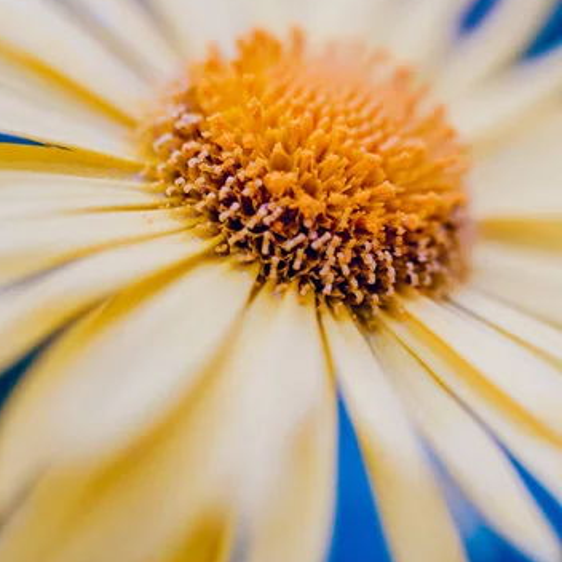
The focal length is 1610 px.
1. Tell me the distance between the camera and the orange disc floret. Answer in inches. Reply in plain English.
In this image, the depth of the orange disc floret is roughly 3.2 inches.
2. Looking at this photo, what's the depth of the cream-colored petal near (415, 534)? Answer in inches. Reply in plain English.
In this image, the depth of the cream-colored petal near (415, 534) is roughly 2.7 inches.
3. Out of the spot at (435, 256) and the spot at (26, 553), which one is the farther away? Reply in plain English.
In terms of distance to the camera, between the spot at (435, 256) and the spot at (26, 553) the larger belongs to the spot at (435, 256).
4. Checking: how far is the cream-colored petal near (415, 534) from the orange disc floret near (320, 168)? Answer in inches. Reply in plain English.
In the real scene, the cream-colored petal near (415, 534) and the orange disc floret near (320, 168) are separated by 0.8 inches, point to point.
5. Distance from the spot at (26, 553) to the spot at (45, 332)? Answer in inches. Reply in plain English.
Measured point to point, the spot at (45, 332) and the spot at (26, 553) are 0.4 inches apart.
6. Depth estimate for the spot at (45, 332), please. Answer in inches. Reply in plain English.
In camera coordinates, the spot at (45, 332) has a depth of 2.6 inches.
